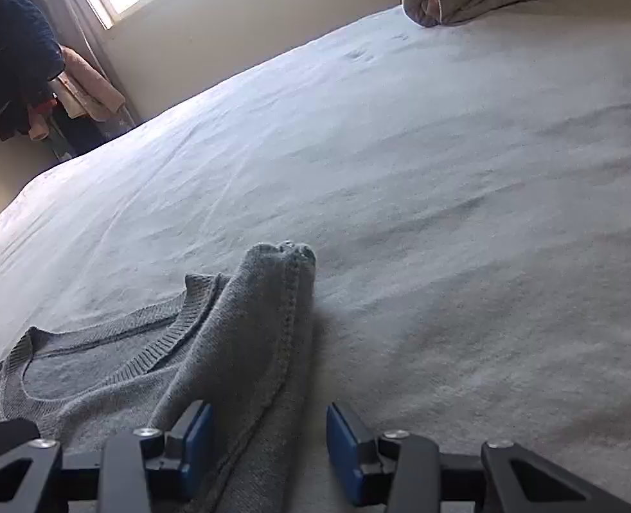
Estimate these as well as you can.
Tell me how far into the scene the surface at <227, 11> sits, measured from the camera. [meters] 2.044
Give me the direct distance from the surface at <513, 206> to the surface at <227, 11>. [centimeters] 221.5
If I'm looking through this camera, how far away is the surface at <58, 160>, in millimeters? 2346
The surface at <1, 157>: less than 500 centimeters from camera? Yes.
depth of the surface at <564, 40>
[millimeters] 373
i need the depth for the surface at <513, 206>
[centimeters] 21.1
